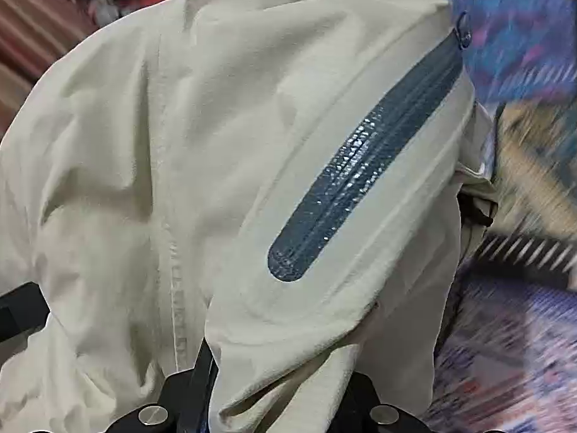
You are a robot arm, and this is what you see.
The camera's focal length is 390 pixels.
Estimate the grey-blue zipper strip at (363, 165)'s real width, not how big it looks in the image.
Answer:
0.5 in
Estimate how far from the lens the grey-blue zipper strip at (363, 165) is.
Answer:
3.6 in
